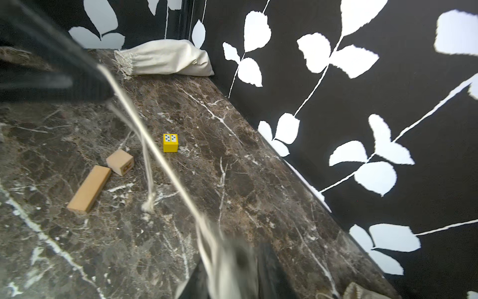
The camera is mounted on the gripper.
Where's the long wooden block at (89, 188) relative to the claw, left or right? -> Left, as far as I can tell.
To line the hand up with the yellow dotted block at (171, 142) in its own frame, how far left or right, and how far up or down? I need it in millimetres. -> Move 146 millimetres to the left and 55 millimetres down.
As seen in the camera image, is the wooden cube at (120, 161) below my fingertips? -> No.
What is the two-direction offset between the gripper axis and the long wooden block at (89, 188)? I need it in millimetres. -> The alignment correction needed for the long wooden block at (89, 188) in gripper coordinates is 244 millimetres to the left and 82 millimetres down.
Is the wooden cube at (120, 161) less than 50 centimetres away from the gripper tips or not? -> yes
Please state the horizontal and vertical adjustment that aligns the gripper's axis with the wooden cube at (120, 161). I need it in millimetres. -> To center the wooden cube at (120, 161) on the tool axis, the gripper moves 213 millimetres to the left and 59 millimetres down.
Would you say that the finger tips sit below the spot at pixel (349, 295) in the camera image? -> No.
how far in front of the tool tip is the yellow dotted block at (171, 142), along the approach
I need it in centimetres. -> 27.4 centimetres in the pointing direction.
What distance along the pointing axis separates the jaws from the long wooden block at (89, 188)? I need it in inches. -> Looks like 6.2 inches.
